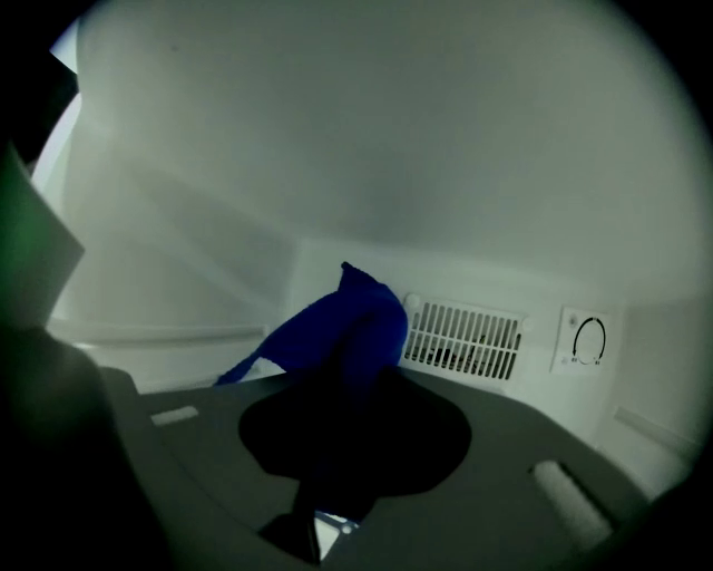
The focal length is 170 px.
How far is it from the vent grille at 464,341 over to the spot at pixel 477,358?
1.7 centimetres
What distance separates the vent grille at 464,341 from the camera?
11.1 centimetres
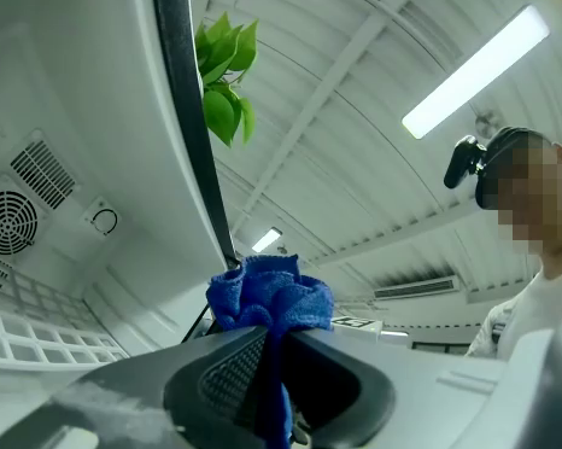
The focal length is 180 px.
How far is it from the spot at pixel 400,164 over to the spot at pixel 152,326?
205.4 centimetres
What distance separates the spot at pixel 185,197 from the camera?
13.0 centimetres
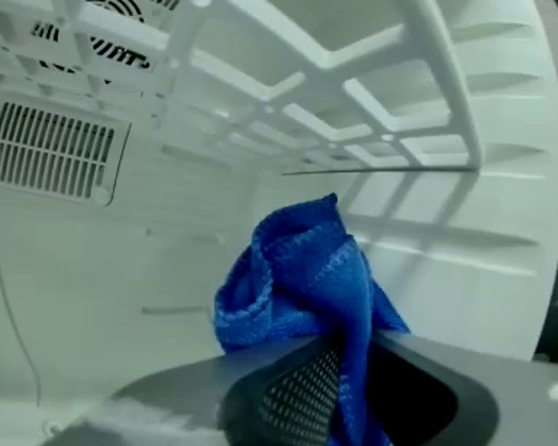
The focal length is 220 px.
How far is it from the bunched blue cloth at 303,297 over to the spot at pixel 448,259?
6.9 centimetres
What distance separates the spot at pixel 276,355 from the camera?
7.4 centimetres
